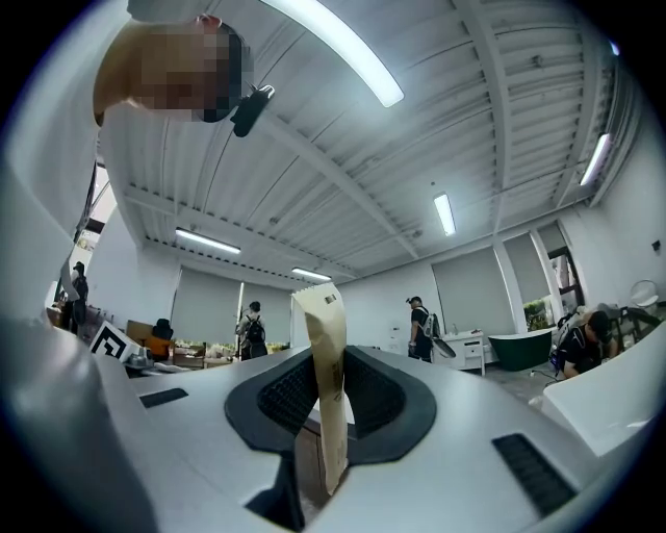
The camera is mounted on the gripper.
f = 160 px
I want the one farther from the camera, pixel x=399, y=170 or pixel x=376, y=336. The farther one is pixel x=376, y=336.
In terms of distance to the camera, which is greater: pixel x=390, y=156 or pixel x=286, y=247? Pixel x=286, y=247, by depth.
In three-dimensional space, how far apart are pixel x=323, y=143 and pixel x=376, y=336? Around 4.44 m, point to point.
Given pixel x=323, y=143 and pixel x=390, y=218, return the one farther from the camera. My answer is pixel x=390, y=218.
What's the camera depth reading for pixel x=441, y=260? About 3.49 m.
